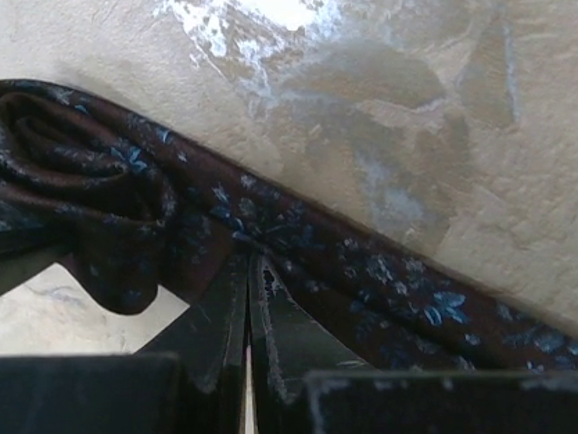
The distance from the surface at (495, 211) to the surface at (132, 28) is 11 centimeters.
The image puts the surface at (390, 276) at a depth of 13 centimeters.
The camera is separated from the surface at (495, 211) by 12 centimeters.
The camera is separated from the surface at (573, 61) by 10 centimeters.
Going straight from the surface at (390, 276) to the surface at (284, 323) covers 4 centimeters.
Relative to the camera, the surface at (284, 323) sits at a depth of 10 centimeters.
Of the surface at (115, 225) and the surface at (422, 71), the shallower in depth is the surface at (422, 71).
